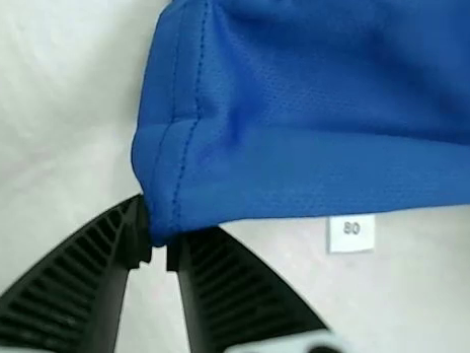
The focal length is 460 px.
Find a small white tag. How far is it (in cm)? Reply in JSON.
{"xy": [353, 232], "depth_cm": 17.6}
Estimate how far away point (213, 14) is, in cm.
13.9
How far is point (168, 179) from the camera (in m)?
0.129
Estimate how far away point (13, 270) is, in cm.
19.0
